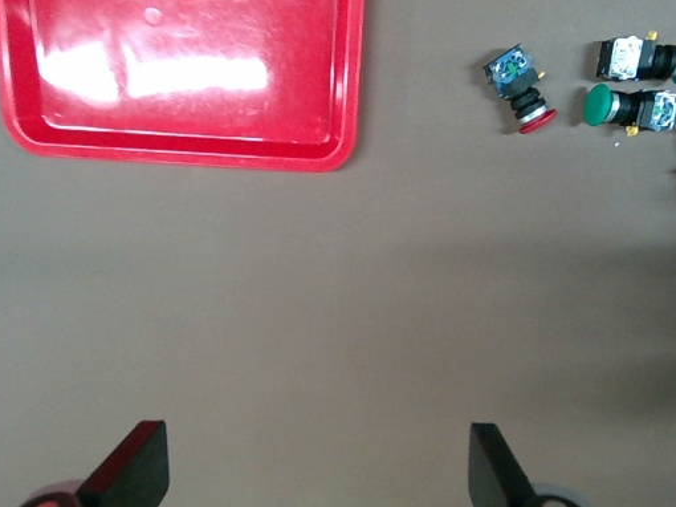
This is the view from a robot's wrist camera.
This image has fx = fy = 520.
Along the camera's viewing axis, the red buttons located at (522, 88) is 46.9 cm out.
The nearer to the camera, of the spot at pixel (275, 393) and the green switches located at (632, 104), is the green switches located at (632, 104).
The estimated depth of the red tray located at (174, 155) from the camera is 49.6 cm.
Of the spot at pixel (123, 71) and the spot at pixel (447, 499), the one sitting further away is the spot at pixel (447, 499).
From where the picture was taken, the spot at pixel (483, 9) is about 47.8 cm away.
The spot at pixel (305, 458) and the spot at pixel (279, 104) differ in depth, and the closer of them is the spot at pixel (279, 104).
